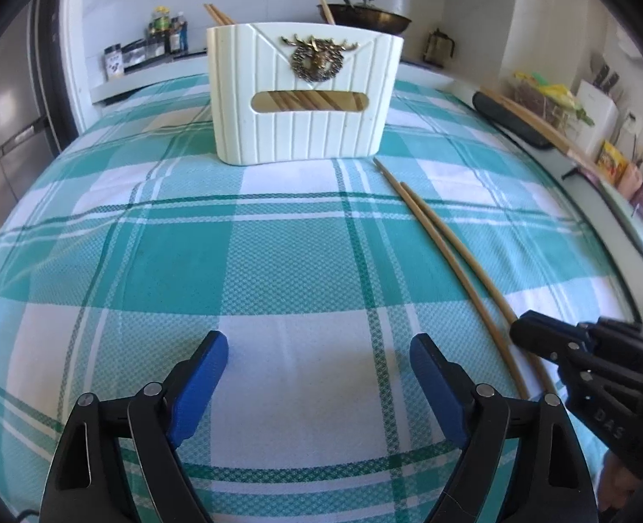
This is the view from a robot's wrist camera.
Camera distance of the checked tablecloth at (277, 261)? Reply in plain English. Roughly 151 millimeters.
What is the distance between the camera and the white utensil holder at (303, 130)? Reply in plain English. About 201 millimeters.
Give the depth of the point at (461, 317) relative to the camera. Reply in plain English. The depth is 137 millimeters.
Does the point at (243, 326) fall at a range of less than 200 millimeters from the camera? (yes/no) Yes.
What's the camera depth reading for the point at (468, 140)? Reply in plain English. It's 334 millimeters away.
What's the camera depth reading for the point at (300, 346)? Reply in plain English. It's about 120 millimeters away.
